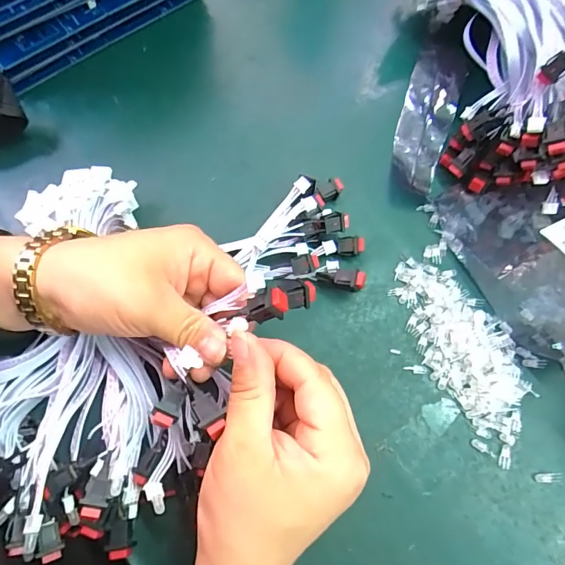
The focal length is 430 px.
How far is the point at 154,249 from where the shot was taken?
8.80 inches

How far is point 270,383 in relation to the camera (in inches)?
7.88

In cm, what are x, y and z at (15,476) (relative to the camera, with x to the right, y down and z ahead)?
(-15.1, 11.0, 24.3)

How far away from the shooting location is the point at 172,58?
0.366m

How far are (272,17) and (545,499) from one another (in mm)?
428

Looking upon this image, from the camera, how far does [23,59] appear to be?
338 millimetres

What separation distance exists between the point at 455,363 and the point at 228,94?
274mm

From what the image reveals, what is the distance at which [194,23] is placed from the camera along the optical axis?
1.242ft

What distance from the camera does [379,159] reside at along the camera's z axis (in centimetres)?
34.5

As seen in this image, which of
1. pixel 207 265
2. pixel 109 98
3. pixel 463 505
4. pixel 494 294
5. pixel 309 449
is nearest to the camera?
pixel 309 449

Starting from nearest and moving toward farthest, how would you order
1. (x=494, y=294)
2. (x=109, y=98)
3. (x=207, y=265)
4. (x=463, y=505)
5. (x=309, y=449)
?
(x=309, y=449) < (x=207, y=265) < (x=463, y=505) < (x=494, y=294) < (x=109, y=98)

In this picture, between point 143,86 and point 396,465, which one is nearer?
point 396,465

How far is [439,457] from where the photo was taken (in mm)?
285

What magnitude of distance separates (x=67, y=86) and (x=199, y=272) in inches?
9.50

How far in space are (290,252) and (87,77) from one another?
0.766 feet

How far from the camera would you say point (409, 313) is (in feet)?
1.017

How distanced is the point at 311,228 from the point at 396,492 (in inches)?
7.24

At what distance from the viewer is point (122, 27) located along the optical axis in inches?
14.25

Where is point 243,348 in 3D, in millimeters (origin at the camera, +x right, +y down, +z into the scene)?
(-18, 31, 202)

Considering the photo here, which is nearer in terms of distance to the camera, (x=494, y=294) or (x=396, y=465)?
(x=396, y=465)

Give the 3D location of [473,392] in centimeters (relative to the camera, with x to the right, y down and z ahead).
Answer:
(13.0, 7.5, 29.3)

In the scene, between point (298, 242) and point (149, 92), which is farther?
point (149, 92)

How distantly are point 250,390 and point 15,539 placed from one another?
151mm
